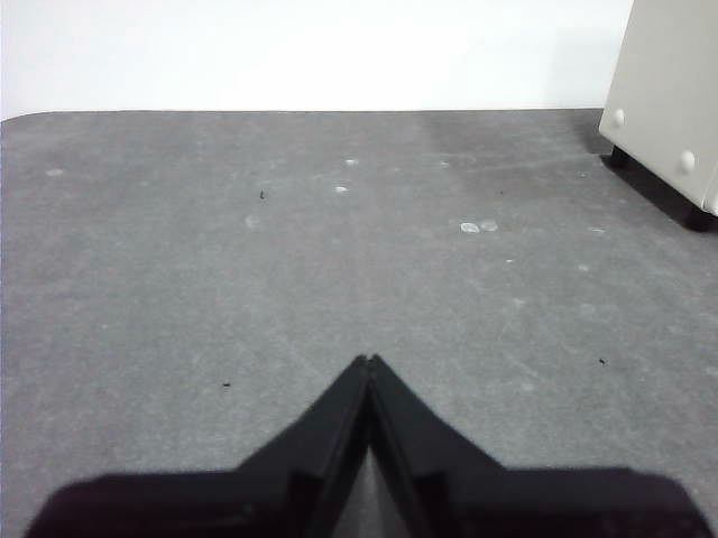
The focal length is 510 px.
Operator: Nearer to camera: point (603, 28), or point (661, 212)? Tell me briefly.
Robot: I'd say point (661, 212).
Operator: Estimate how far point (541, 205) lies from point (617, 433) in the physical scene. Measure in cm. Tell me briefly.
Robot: Estimated: 26.3 cm.
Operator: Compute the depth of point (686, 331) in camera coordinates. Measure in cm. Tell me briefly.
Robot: Around 33.0 cm.
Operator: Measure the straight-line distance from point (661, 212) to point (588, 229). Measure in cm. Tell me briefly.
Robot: The distance is about 8.6 cm.
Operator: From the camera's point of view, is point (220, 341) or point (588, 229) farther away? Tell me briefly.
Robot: The farther one is point (588, 229).
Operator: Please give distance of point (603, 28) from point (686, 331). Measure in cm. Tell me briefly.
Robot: Best guess: 53.4 cm.
